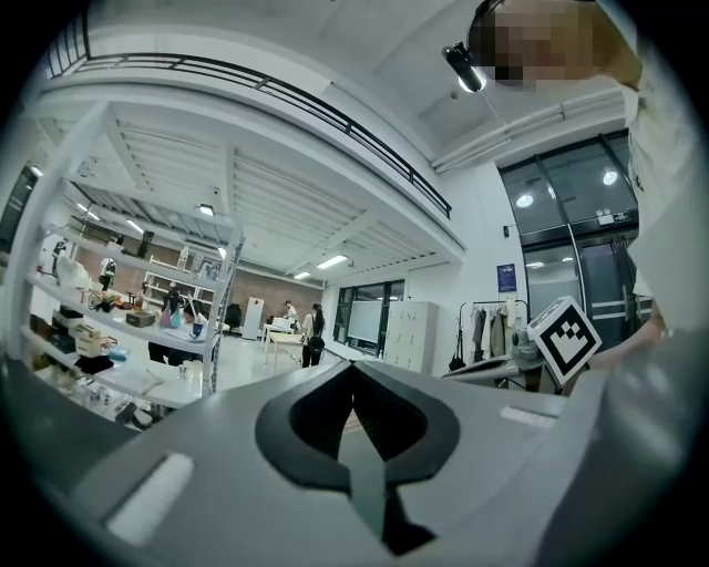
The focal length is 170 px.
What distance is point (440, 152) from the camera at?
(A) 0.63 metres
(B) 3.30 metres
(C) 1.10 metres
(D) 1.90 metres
(B) 3.30 metres
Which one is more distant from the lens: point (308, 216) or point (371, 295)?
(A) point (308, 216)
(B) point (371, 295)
(B) point (371, 295)
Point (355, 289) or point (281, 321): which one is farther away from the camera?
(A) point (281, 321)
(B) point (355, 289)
(B) point (355, 289)
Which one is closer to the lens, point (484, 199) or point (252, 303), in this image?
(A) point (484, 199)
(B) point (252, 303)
(A) point (484, 199)
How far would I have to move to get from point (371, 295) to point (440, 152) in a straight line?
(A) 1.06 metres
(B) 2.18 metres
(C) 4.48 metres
(C) 4.48 metres
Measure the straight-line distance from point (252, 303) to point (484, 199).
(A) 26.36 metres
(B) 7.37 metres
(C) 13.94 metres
(B) 7.37 metres
